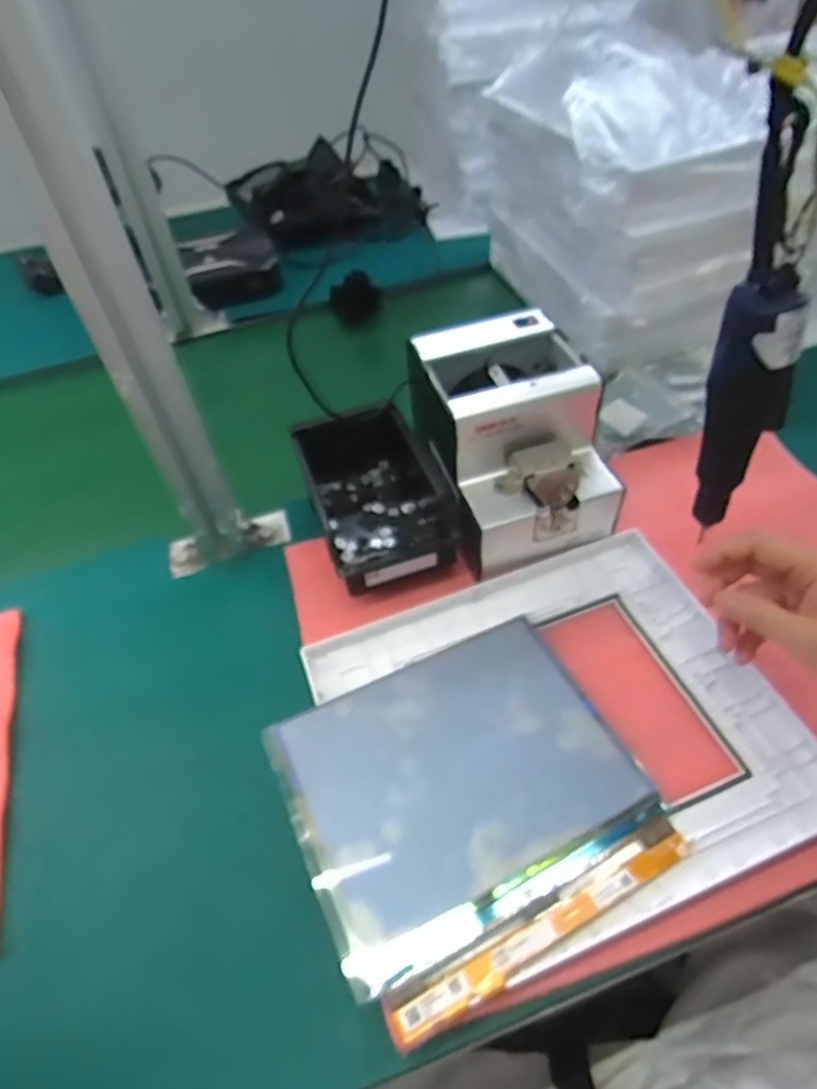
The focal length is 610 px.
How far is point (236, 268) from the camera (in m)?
0.818
